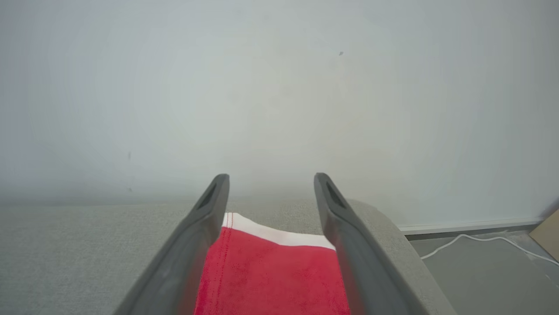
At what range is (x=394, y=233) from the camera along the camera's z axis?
0.286 metres

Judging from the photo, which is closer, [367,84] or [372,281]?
[372,281]

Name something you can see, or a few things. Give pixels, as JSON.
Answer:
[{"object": "white cable", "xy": [462, 235]}, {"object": "floor", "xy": [488, 280]}]

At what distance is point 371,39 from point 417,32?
6.9 cm

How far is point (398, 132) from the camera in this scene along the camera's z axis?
424 millimetres

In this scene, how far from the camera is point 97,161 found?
1.414ft

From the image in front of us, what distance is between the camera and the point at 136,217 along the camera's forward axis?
230 mm

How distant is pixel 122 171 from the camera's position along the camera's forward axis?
45.4 cm

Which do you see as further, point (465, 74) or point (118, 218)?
point (465, 74)

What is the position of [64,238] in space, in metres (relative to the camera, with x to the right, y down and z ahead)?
(-0.212, 0.064, 0.199)

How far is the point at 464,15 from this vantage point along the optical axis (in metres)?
0.293

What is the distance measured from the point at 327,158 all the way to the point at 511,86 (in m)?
0.360

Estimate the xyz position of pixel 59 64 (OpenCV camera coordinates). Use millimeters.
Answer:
(-317, -155, 286)

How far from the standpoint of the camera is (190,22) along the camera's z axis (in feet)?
0.905

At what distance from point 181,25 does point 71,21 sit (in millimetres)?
142

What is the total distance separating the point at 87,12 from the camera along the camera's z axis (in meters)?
0.254

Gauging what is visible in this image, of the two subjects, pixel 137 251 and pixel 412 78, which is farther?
pixel 412 78

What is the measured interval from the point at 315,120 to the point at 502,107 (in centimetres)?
38.2
